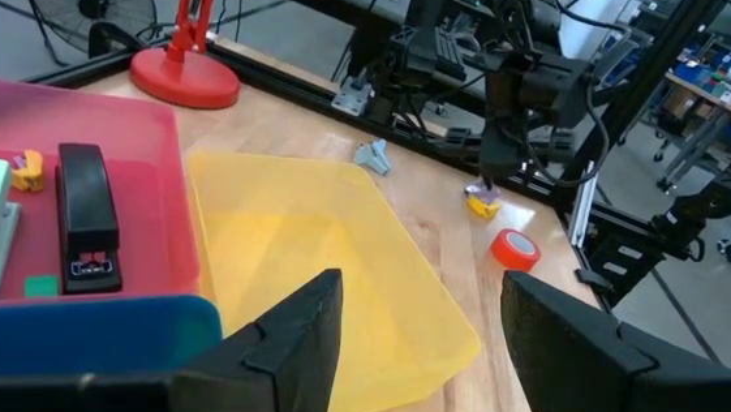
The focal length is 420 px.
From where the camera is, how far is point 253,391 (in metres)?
0.05

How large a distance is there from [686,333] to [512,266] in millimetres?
2384

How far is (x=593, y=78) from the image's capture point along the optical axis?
18.33 inches

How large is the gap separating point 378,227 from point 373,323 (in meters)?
0.10

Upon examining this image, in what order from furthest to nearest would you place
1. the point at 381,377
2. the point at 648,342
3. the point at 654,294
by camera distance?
the point at 654,294 → the point at 381,377 → the point at 648,342

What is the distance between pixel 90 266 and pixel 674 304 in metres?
2.98

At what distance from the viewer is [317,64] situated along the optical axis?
3.08 m

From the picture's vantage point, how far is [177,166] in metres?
0.38

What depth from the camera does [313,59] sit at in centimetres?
314.7

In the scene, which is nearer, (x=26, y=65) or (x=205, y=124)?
(x=205, y=124)

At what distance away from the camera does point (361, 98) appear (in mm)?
764

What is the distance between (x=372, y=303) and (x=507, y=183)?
0.44m

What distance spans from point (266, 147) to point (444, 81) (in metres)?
0.55

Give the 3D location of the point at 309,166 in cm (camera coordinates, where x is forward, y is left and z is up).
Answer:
(44.6, 5.8, 4.2)

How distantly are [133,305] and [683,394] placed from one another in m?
0.27

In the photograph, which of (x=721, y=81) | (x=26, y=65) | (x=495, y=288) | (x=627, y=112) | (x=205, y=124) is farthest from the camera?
(x=721, y=81)

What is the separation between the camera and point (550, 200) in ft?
2.47

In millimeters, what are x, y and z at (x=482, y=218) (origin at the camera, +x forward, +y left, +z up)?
(627, -176, -19)

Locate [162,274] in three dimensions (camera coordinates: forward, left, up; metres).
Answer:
(0.350, 0.166, -0.056)

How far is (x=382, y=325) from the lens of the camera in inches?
15.26

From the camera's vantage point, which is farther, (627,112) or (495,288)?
(627,112)

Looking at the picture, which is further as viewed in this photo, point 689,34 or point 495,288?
point 689,34

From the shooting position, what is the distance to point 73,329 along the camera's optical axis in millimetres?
240
